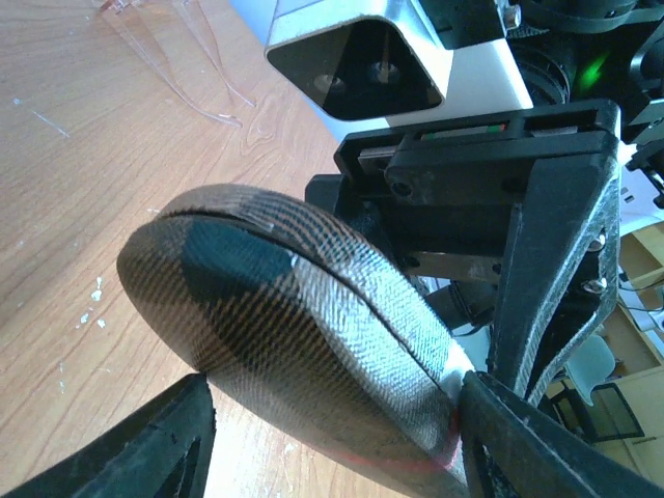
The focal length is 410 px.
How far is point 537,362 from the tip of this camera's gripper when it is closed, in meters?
0.063

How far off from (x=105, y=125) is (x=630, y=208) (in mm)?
480

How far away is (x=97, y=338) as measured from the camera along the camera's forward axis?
21.3 cm

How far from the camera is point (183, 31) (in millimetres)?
460

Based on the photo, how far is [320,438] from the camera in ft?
0.311

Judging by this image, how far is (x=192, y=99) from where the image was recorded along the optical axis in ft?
1.333

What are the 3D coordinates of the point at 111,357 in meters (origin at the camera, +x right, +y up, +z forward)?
(-0.116, -0.057, 0.215)

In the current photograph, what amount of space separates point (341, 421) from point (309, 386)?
0.044ft

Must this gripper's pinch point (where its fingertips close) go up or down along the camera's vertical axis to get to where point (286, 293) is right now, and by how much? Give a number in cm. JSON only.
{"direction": "up", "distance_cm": 2.8}

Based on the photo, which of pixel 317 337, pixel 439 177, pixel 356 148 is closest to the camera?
pixel 317 337

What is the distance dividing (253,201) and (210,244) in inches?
0.45

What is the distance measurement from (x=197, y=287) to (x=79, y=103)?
28.2cm

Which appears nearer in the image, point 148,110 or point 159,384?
point 159,384

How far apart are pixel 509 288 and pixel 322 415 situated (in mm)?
58

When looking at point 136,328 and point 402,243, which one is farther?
point 136,328

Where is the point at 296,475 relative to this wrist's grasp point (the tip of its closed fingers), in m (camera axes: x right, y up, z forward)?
(-0.024, -0.121, 0.184)

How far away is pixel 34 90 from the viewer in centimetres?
25.7

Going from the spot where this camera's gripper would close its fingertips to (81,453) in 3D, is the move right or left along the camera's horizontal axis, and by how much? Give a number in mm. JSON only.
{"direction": "left", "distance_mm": 38}

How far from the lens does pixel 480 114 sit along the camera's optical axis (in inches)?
5.61

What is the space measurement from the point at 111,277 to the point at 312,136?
1.538 feet

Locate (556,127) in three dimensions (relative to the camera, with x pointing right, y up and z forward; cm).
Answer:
(7.1, 3.8, 12.5)

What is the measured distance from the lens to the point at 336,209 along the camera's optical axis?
0.152 meters

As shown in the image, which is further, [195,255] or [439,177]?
[439,177]

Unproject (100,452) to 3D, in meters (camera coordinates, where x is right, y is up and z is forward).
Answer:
(-0.034, -0.030, 0.060)

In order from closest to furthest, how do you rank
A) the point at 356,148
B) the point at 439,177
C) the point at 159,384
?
the point at 439,177, the point at 356,148, the point at 159,384

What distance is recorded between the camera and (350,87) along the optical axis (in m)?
0.121

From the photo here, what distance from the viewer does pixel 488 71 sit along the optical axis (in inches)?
5.06
